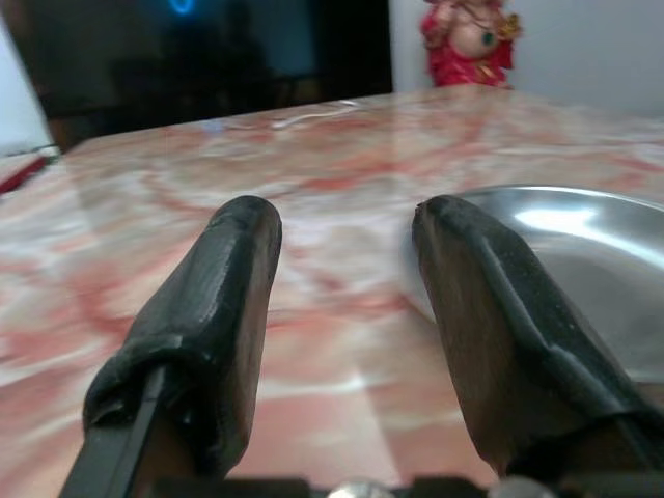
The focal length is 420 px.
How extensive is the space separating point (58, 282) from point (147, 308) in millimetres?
323

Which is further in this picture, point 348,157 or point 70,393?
point 348,157

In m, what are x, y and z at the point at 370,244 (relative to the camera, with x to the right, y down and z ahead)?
(0.031, 0.001, 0.327)

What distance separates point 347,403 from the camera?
19.5 centimetres

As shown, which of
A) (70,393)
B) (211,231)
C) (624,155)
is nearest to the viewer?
(211,231)

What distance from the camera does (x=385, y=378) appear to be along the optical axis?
8.09 inches

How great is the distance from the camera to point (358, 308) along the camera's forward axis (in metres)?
0.256

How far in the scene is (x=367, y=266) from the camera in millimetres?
299

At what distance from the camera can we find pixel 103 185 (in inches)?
22.26

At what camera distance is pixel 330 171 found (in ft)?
1.634

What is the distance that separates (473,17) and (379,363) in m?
1.246

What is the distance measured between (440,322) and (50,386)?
230mm

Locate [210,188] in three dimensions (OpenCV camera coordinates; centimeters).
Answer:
(-14.2, -6.5, 49.7)

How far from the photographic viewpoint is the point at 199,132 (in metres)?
0.816

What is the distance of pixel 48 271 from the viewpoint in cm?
34.9

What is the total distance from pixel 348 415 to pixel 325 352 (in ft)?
0.143

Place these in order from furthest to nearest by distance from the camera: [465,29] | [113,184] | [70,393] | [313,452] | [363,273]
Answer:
[465,29]
[113,184]
[363,273]
[70,393]
[313,452]

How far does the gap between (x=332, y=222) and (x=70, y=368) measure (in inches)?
8.62

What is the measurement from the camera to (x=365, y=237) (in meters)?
0.339

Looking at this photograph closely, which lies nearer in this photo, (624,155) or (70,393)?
(70,393)

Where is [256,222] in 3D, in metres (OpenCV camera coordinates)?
(-0.014, -0.004, 0.082)

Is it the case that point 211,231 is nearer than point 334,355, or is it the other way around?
point 211,231

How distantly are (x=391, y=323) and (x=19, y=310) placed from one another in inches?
10.37
